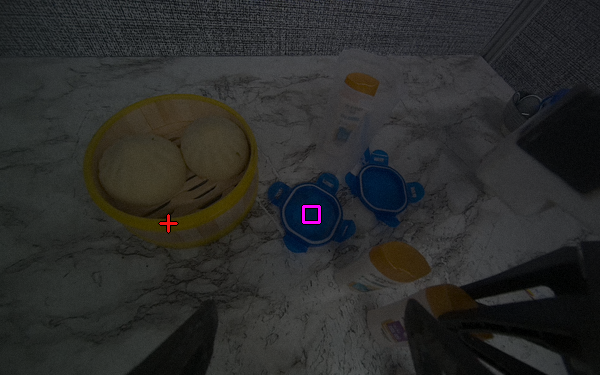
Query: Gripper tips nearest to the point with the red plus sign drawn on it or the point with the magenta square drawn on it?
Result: The point with the red plus sign drawn on it
